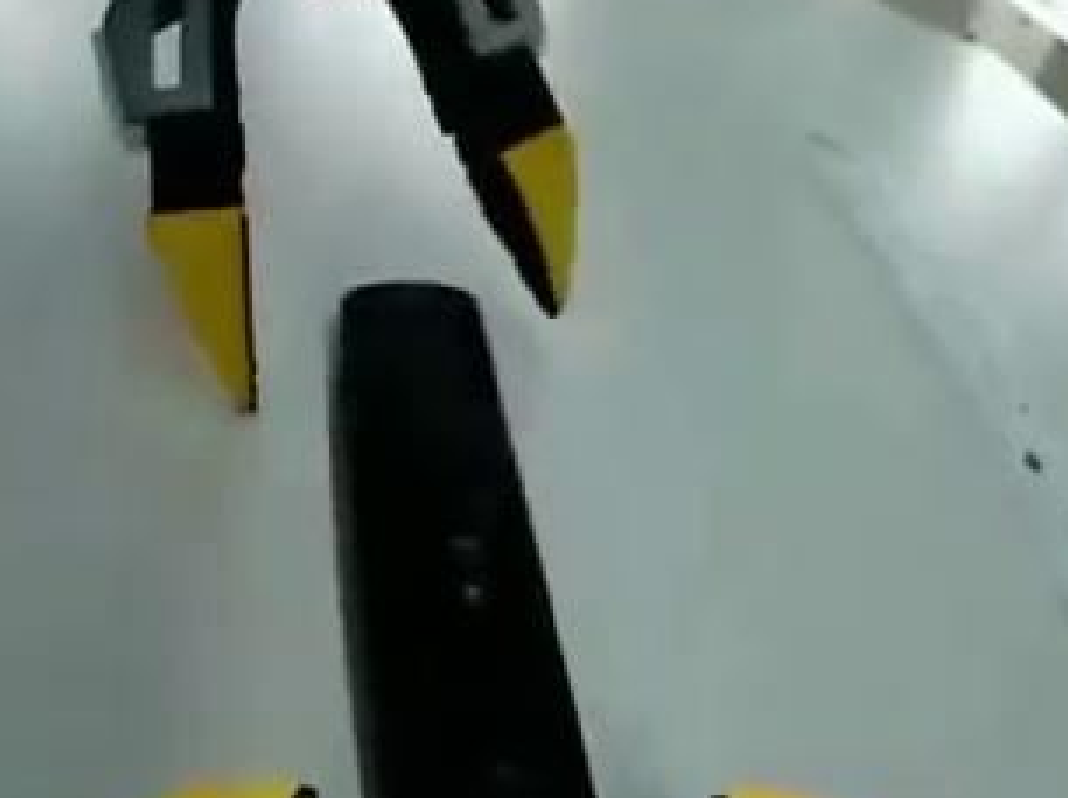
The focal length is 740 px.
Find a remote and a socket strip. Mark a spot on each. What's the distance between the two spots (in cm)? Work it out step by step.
Remote: pixel (456, 582), depth ~ 14.5 cm
Socket strip: pixel (971, 376), depth ~ 24.4 cm
Offset in the image plane ~ 19.6 cm
Depth offset = 24.4 - 14.5 = 9.9 cm
Total distance = sqrt(offset in the image plane**2 + depth offset**2) = sqrt(19.6**2 + 9.9**2) = 22.0 cm
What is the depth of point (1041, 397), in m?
0.248
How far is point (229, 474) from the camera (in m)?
0.163
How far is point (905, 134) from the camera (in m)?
0.390
